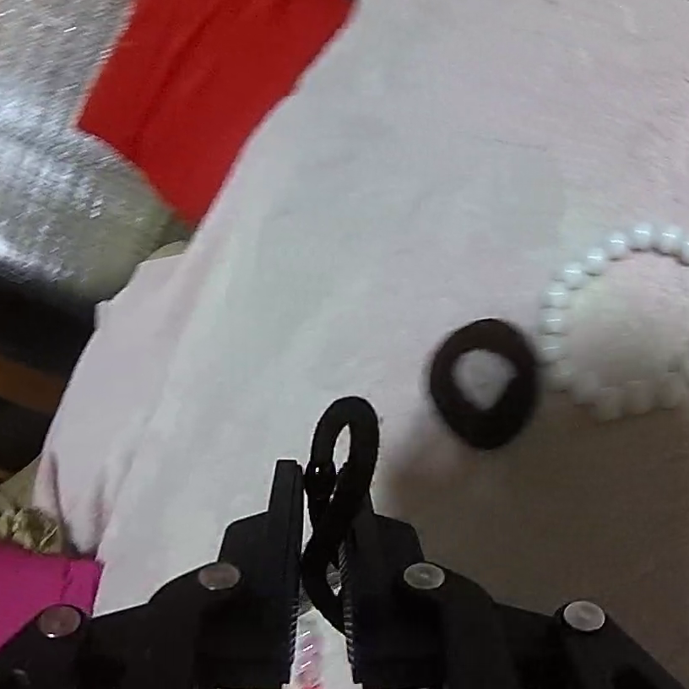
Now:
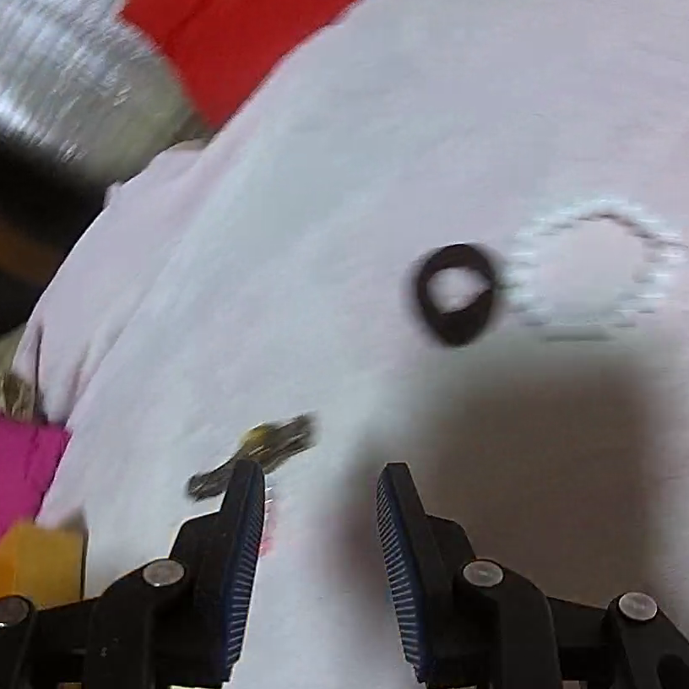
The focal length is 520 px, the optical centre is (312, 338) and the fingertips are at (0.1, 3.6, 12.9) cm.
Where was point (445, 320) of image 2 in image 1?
[478, 419]
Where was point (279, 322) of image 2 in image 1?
[292, 436]
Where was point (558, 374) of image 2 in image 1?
[625, 465]
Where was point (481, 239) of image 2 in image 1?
[499, 311]
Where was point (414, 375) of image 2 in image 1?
[452, 490]
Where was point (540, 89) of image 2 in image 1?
[525, 115]
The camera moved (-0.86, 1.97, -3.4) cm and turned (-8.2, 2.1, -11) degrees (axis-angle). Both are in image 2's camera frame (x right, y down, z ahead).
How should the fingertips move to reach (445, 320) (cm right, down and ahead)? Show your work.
Same point in image 1: (478, 419)
Lens distortion: too large to triangulate
Depth: about 21.5 cm
Right of the camera = (x - centre x) * depth / focal length = (445 - 312) * 21.5 / 520 = 5.5 cm
Down from the camera = (y - centre y) * depth / focal length = (320 - 338) * 21.5 / 520 = -0.7 cm
Offset = (right, down, depth) - fingertips = (5.5, -0.7, 21.5) - (0.1, 3.6, 12.9) = (5.4, -4.3, 8.6) cm
Between the fingers? no
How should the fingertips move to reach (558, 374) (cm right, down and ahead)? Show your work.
Same point in image 1: (625, 465)
Lens distortion: too large to triangulate
Depth: about 16.5 cm
Right of the camera: about 8.5 cm
Down from the camera: about 1.2 cm
Offset = (right, down, depth) - fingertips = (8.5, 1.2, 16.5) - (0.1, 3.6, 12.9) = (8.4, -2.4, 3.6) cm
Between the fingers? no
